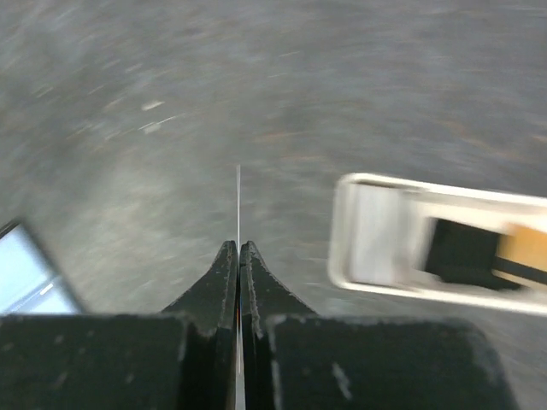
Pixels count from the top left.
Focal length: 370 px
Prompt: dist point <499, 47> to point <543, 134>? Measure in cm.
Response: Approx. 10.1 cm

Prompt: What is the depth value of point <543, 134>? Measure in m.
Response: Approx. 0.398 m

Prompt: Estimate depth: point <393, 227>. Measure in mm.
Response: Approx. 344 mm

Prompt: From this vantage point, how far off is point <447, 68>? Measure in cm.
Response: Approx. 39.9 cm

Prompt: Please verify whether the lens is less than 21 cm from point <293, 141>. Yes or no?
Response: No

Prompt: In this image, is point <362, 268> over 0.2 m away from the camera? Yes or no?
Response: Yes

